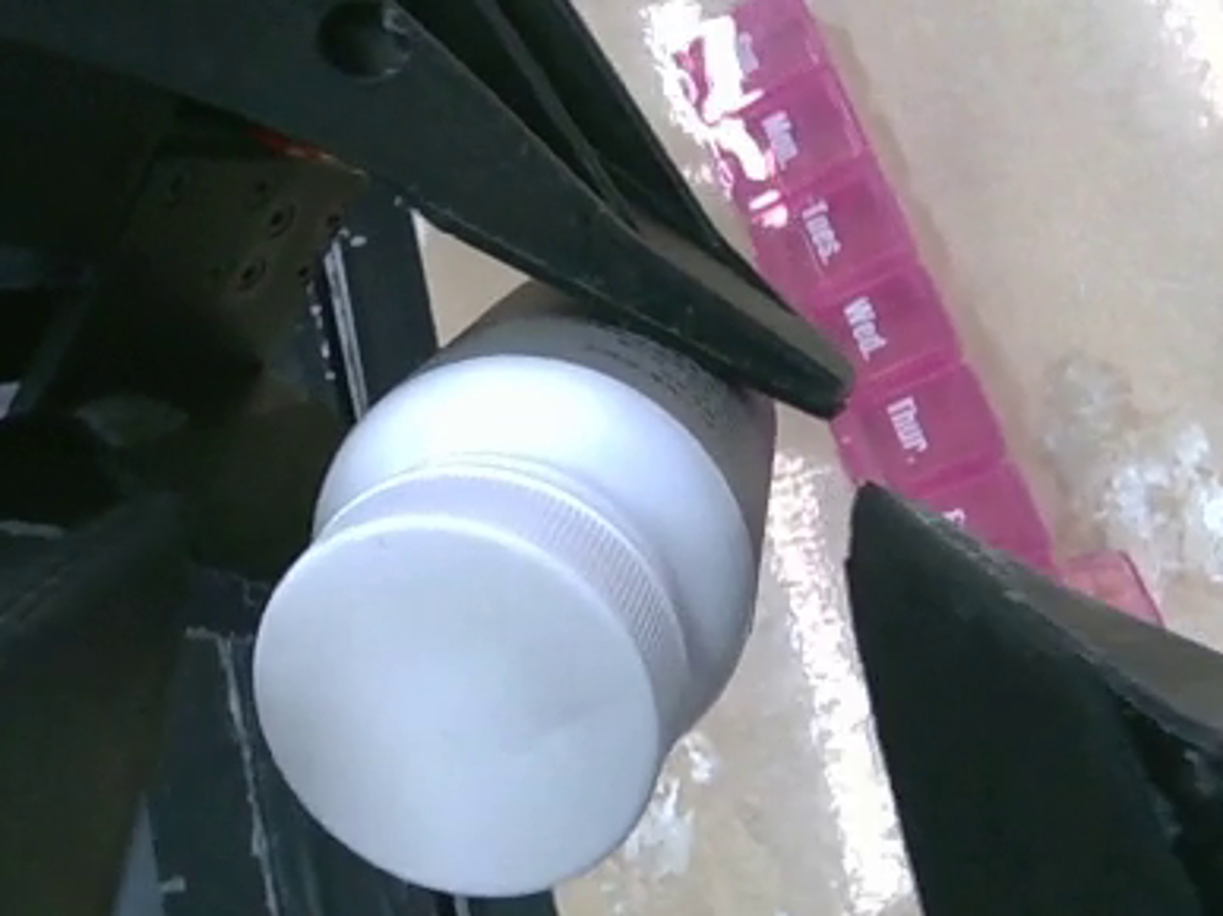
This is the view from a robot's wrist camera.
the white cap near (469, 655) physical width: 0.04 m
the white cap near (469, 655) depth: 0.11 m
